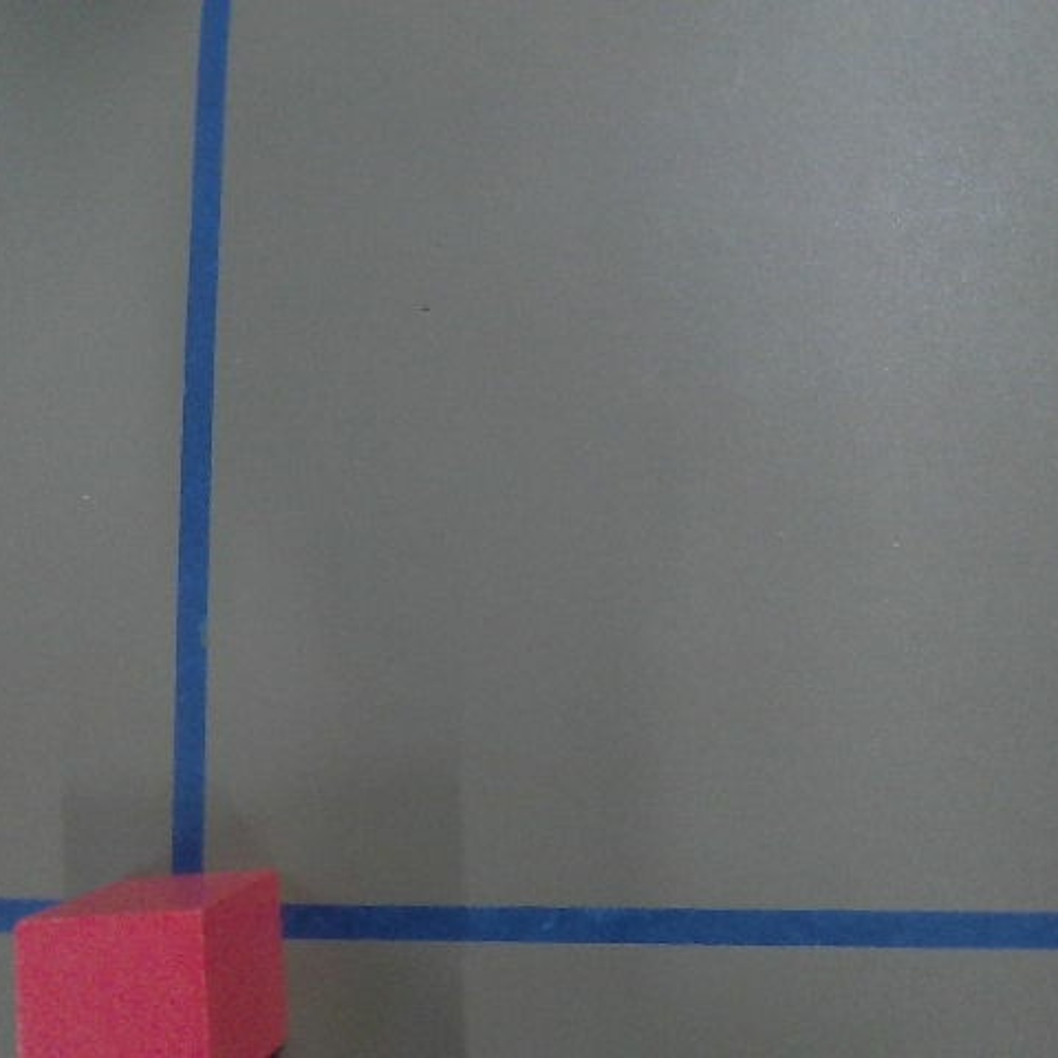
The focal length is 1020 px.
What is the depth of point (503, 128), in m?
0.33
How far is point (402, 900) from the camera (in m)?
0.30
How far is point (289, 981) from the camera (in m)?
0.30
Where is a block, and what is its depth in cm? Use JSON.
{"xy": [150, 968], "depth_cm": 25.8}
